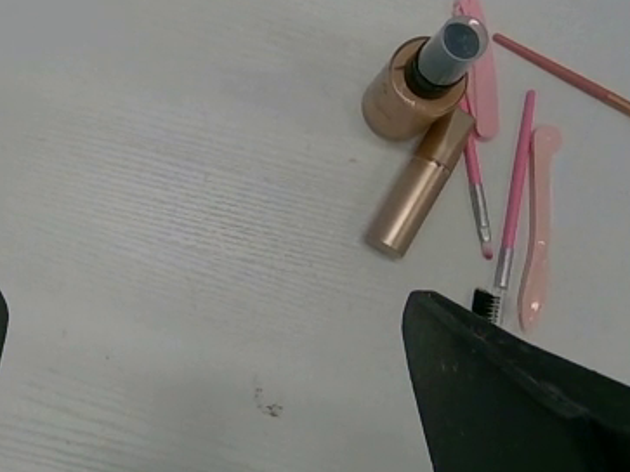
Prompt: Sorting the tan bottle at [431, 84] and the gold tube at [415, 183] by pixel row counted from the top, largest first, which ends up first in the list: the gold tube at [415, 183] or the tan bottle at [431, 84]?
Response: the gold tube

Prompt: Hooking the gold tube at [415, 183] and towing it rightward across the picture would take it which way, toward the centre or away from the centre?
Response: away from the centre

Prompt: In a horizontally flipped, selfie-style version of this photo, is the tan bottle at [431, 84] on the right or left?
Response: left

